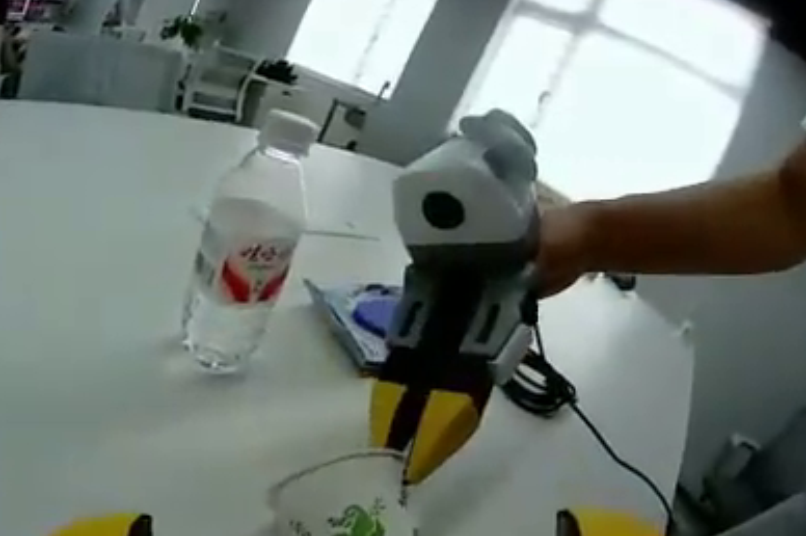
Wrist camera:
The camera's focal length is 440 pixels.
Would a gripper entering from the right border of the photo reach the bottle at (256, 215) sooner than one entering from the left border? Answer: no
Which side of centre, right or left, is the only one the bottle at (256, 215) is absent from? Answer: right
